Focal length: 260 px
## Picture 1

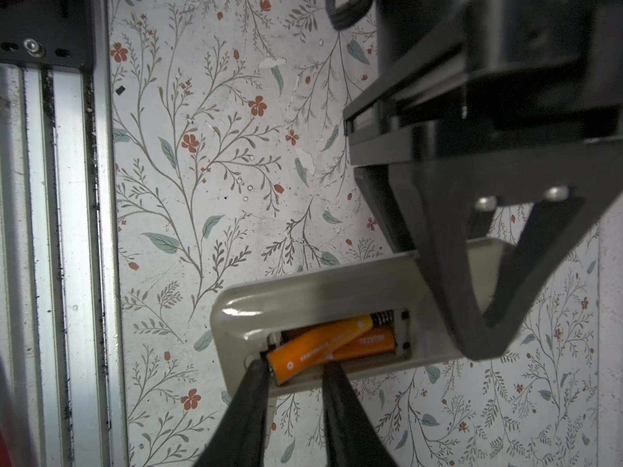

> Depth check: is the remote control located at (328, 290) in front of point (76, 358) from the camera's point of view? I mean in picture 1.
Yes.
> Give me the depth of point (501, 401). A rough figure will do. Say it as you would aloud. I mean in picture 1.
Forty-one centimetres.
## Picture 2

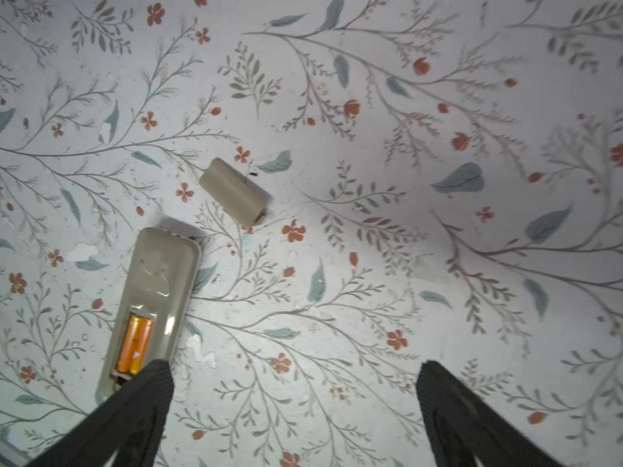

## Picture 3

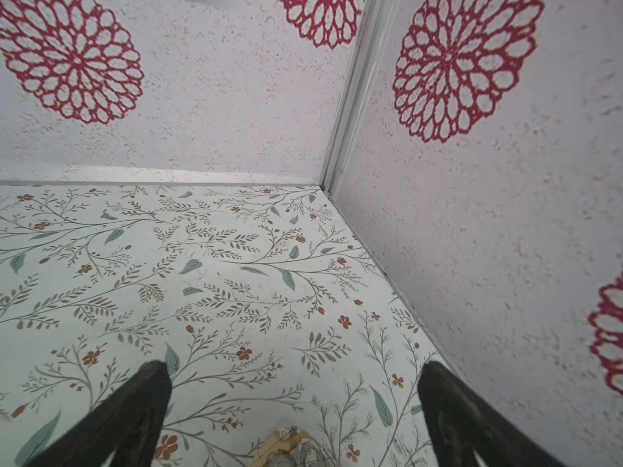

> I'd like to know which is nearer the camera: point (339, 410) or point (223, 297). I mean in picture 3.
Point (339, 410).
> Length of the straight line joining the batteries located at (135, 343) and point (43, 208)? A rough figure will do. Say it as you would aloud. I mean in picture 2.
Fourteen centimetres.
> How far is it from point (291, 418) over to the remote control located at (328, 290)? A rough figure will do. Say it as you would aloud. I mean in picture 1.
Twenty-seven centimetres.
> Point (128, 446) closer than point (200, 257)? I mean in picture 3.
Yes.
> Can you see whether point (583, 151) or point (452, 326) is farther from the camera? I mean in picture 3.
Point (452, 326).
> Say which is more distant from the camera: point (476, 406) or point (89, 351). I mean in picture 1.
Point (476, 406).
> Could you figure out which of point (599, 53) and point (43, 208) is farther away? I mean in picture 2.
Point (43, 208).
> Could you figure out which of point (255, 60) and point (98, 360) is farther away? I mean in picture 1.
Point (255, 60).
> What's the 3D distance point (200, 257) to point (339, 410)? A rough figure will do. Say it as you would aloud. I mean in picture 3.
Twenty-four centimetres.
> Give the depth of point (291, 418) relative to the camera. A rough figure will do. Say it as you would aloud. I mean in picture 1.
Twenty-nine centimetres.
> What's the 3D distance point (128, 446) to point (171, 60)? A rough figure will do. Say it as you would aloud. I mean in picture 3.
Forty-nine centimetres.
